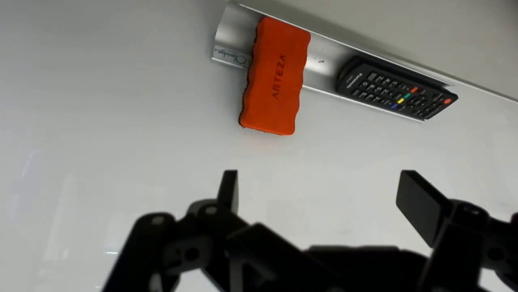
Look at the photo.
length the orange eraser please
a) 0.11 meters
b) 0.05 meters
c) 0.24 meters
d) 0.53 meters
a) 0.11 meters
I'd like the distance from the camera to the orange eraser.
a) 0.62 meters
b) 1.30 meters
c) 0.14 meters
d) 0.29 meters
d) 0.29 meters
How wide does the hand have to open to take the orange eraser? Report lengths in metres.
0.06 meters
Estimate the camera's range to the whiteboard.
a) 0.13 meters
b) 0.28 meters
b) 0.28 meters
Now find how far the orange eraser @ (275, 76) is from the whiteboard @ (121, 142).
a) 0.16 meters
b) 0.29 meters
a) 0.16 meters
